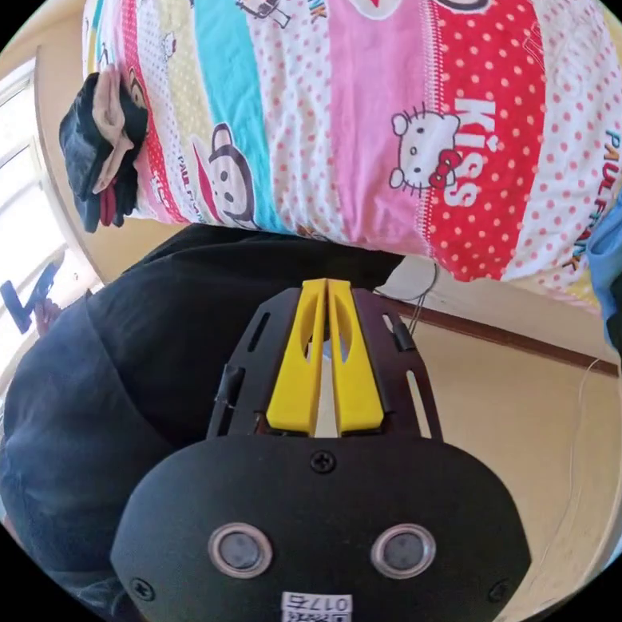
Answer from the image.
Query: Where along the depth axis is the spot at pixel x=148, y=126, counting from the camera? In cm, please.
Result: The spot at pixel x=148, y=126 sits about 32.0 cm away.
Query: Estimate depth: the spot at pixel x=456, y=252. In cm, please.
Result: Depth: 19.8 cm.
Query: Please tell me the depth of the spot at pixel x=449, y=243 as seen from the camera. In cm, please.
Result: It's roughly 19.4 cm from the lens.
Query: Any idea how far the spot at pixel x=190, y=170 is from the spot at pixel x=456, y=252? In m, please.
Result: They're about 0.438 m apart.
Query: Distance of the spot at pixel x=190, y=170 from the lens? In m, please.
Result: The camera is 0.325 m from the spot at pixel x=190, y=170.
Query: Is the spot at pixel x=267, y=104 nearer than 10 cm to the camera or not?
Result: nope
